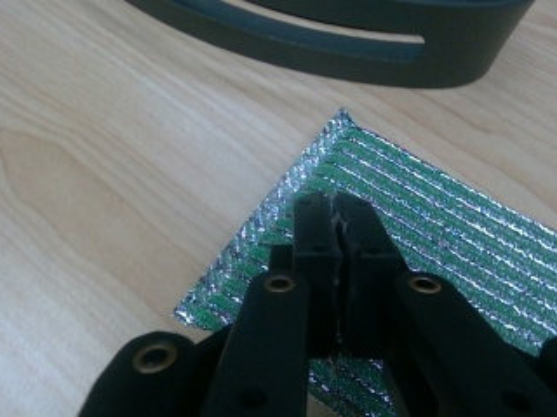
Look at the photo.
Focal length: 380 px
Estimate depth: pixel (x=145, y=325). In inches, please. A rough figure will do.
5 in.

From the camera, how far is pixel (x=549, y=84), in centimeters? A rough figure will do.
17 cm.

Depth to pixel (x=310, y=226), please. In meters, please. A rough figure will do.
0.09 m.

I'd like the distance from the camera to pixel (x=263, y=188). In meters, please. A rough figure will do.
0.14 m.

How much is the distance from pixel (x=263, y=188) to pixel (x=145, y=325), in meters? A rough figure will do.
0.06 m.

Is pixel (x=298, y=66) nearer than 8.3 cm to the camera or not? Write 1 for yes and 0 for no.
0

